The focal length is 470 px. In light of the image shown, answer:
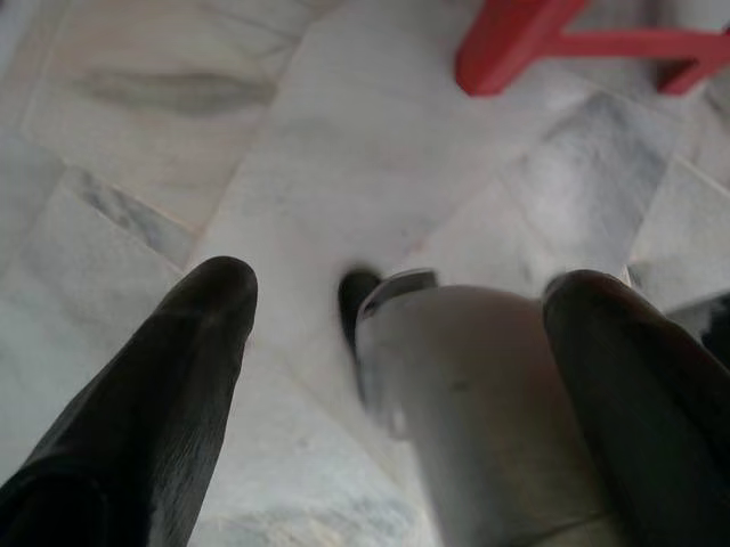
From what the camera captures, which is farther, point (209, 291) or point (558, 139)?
point (558, 139)

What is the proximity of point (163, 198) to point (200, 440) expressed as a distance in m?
0.615

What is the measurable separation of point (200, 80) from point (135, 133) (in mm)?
112

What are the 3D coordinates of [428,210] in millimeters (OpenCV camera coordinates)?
(81, -83, 635)

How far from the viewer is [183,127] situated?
617mm

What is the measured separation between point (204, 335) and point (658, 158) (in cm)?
75.1

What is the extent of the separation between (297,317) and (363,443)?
0.643 feet

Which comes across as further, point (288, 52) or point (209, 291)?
point (288, 52)

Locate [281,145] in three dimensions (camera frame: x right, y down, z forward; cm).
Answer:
(-11.7, -16.8, 62.3)

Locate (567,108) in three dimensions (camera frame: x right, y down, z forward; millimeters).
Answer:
(277, -226, 646)

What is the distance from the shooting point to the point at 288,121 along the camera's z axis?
622 mm

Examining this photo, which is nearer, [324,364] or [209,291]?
[209,291]

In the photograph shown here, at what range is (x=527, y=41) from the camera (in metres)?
0.502

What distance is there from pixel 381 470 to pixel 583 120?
0.562 m

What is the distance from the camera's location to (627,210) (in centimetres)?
65.7

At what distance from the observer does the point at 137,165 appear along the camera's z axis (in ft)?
2.024

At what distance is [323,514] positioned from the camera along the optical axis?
0.638 m

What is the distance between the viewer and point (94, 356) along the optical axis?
62.4 cm

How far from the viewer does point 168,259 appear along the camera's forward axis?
621 millimetres

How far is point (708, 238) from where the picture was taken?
66.7 centimetres

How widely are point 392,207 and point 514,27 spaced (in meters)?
0.254
